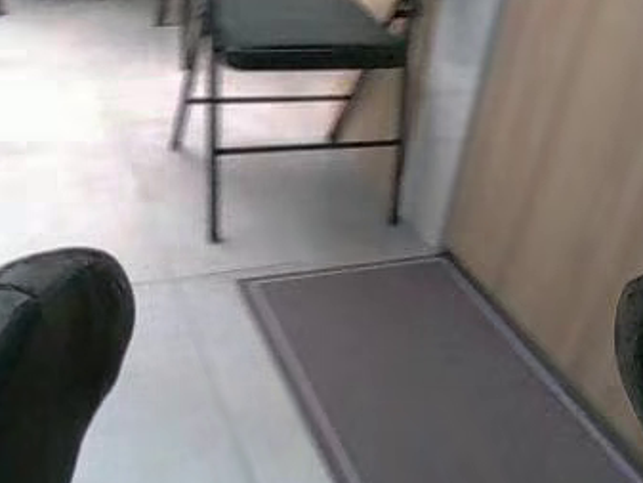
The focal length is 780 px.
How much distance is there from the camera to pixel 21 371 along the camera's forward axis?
72 millimetres

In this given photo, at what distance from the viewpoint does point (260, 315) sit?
1.39m

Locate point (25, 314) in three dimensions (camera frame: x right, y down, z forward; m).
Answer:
(-0.029, 0.007, 0.076)

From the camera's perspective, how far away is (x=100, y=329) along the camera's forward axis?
0.10 m

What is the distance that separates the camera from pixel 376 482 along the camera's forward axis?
1100mm

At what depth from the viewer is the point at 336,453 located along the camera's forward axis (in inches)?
44.86

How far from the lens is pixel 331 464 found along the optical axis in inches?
44.04

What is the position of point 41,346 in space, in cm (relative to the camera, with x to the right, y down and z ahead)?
(-2.8, 1.0, 7.7)

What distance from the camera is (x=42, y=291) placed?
8.1 centimetres

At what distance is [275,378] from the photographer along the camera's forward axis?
1259mm

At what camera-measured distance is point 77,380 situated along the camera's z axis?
0.292 ft

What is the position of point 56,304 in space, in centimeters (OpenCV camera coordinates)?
(-2.8, 0.7, 8.1)
